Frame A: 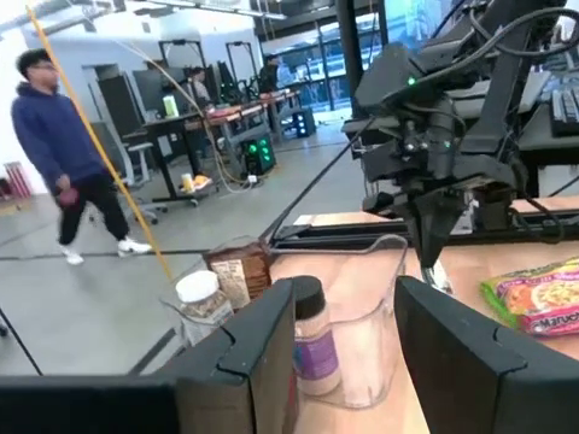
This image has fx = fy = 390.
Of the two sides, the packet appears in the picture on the right.
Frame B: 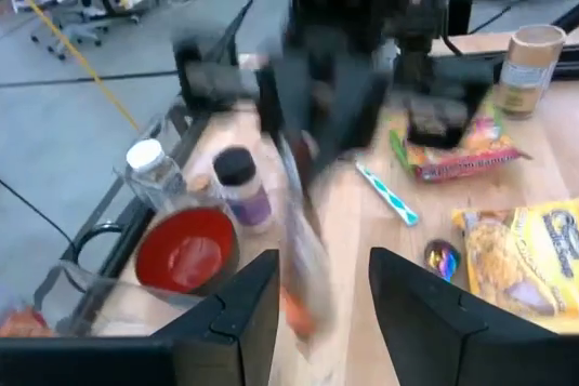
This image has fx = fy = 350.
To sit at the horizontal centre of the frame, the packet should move left.
